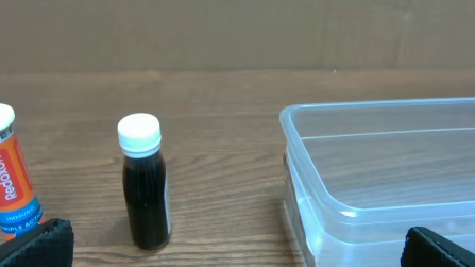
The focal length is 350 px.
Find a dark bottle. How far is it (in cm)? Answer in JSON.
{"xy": [145, 176], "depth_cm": 25.3}
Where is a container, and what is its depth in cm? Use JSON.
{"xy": [454, 165], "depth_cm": 35.9}
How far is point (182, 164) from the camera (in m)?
0.386
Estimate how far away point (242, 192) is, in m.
0.352
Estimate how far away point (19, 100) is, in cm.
50.1
